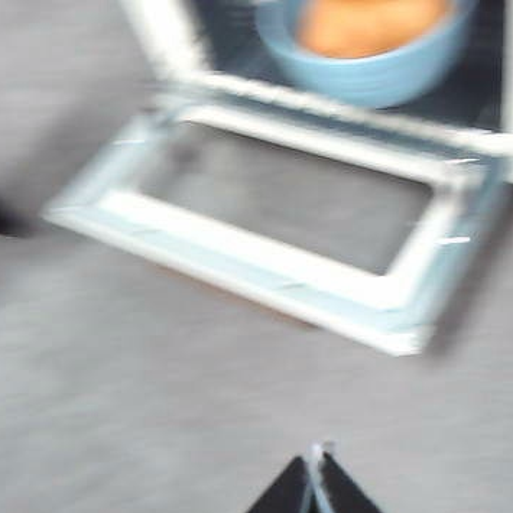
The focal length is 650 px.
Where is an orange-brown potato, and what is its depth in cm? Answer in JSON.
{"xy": [373, 22], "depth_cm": 36.9}
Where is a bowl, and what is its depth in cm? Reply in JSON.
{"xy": [373, 71], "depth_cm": 36.5}
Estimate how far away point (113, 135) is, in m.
0.59
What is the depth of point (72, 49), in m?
0.68
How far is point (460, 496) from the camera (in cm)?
35.9
